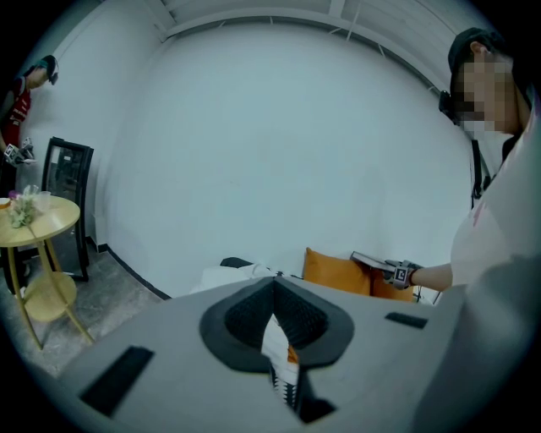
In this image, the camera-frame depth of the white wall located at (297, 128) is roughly 0.580 m.
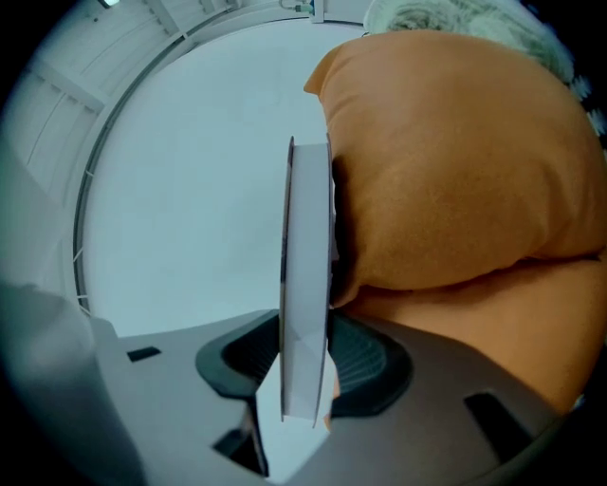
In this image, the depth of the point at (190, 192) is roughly 0.243 m.
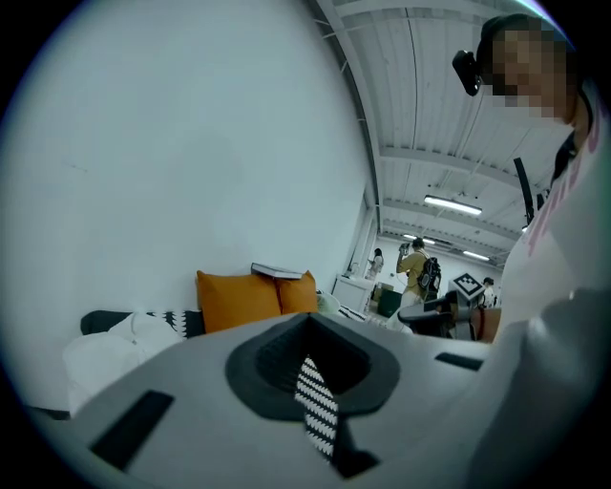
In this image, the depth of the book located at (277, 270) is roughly 0.625 m.
